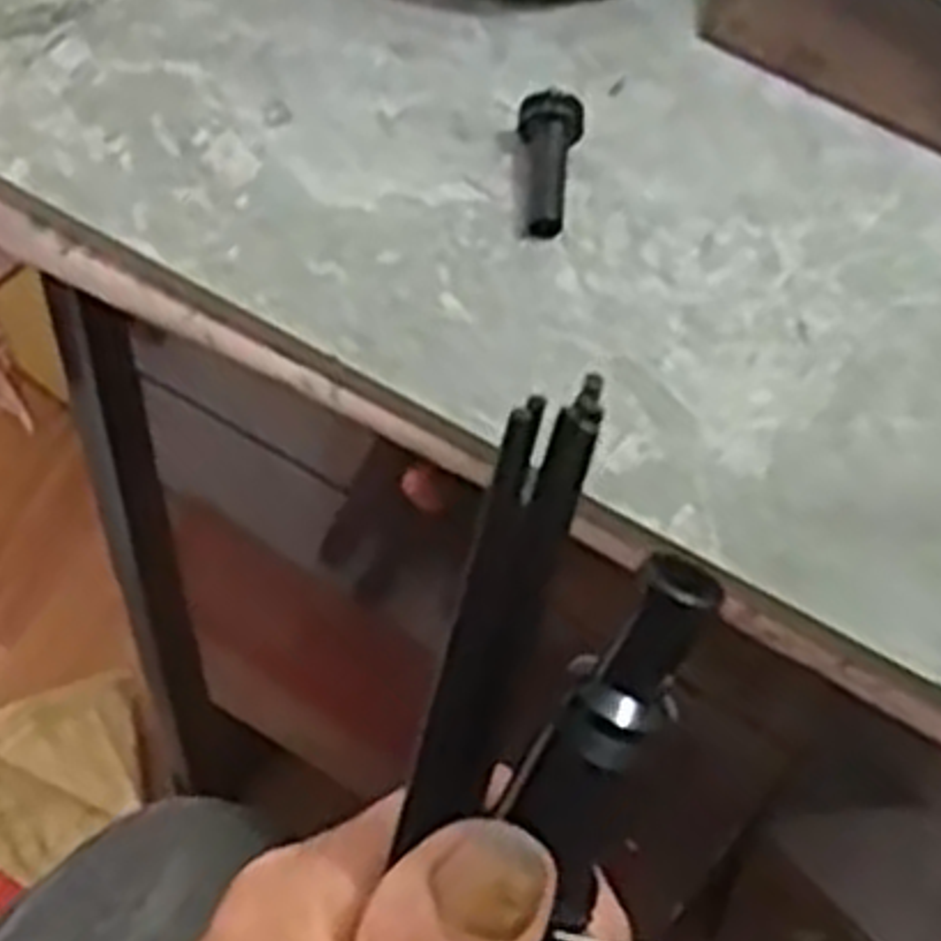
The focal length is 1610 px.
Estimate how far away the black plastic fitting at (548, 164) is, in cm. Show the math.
Endpoints: (556, 90), (529, 239)
True size: about 4.0 cm
Size in pixels = sqrt((556 - 529)^2 + (239 - 90)^2) = 151 px
Depth = focal length * true size / size in pixels = 1610 * 4.0 / 151 = 42.6 cm
